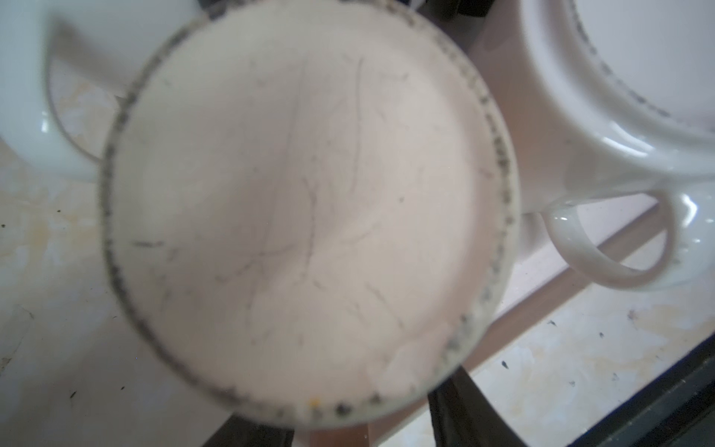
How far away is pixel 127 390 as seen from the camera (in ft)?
0.425

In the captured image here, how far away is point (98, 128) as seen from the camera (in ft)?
0.467

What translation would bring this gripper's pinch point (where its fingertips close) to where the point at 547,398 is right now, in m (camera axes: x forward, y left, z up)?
(0.035, -0.096, -0.039)

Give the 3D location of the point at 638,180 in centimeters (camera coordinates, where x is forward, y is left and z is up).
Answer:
(6.5, -7.2, 0.8)

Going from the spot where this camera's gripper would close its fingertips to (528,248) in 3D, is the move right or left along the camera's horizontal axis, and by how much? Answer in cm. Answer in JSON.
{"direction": "right", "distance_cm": 9.0}

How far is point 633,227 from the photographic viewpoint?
0.132m

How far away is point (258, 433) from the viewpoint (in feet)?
0.206

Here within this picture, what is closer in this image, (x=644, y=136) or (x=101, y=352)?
(x=644, y=136)

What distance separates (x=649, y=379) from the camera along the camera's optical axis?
0.129 meters

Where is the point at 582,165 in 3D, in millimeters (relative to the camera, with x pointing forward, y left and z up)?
(69, -61, 12)

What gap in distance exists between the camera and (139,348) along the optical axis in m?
0.132

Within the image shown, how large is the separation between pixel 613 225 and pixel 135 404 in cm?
26.6

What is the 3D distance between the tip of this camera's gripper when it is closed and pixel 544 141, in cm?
9.1

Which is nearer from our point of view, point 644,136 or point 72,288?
point 644,136

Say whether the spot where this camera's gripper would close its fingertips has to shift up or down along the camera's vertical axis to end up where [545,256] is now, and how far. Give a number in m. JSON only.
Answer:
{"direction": "up", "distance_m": 0.029}

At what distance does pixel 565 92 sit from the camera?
0.060 meters

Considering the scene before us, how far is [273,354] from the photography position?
4.1cm

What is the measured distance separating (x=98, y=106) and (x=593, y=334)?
0.298 m

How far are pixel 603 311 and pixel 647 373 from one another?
0.115 ft

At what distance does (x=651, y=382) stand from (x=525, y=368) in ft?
0.213

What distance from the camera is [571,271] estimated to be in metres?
0.129

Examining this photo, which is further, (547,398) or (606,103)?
(547,398)

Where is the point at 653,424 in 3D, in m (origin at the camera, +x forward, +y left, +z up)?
(0.126, -0.147, -0.100)

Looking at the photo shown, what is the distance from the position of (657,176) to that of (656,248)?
0.384 feet

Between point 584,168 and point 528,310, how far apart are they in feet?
0.274
